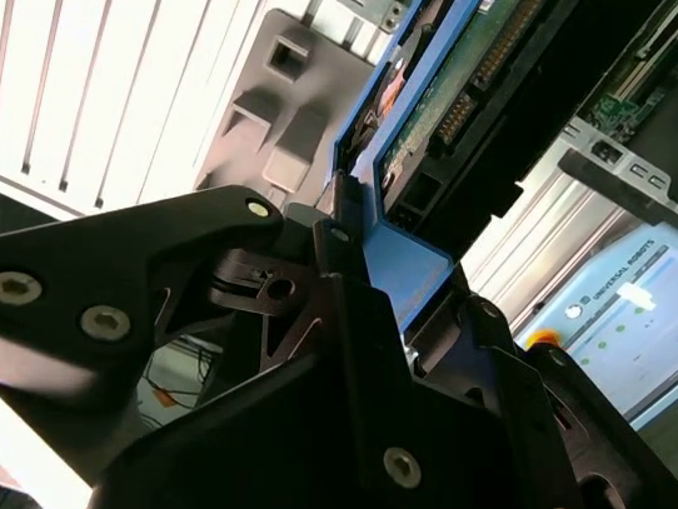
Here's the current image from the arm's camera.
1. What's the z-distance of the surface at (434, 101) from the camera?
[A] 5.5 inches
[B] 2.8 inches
A
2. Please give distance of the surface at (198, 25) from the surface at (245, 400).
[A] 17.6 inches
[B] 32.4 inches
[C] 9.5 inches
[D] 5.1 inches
A
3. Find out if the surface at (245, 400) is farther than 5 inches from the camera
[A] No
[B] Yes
A
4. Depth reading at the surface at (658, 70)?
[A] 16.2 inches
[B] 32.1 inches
A
